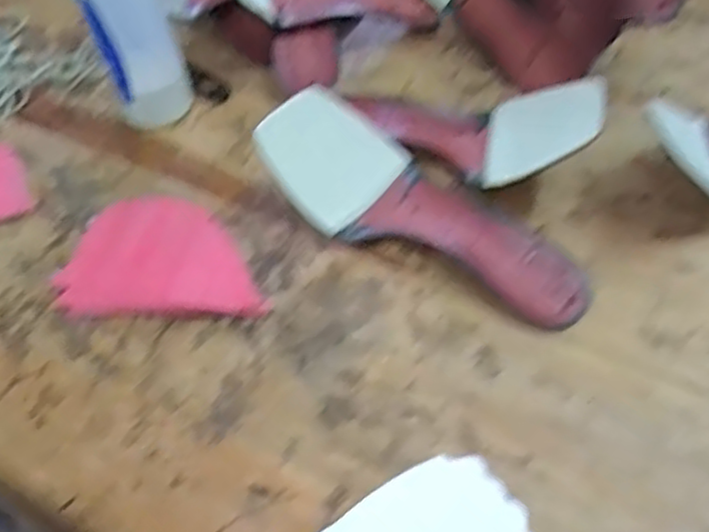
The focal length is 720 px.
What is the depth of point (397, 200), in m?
0.47
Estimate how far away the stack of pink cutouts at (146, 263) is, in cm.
50.8
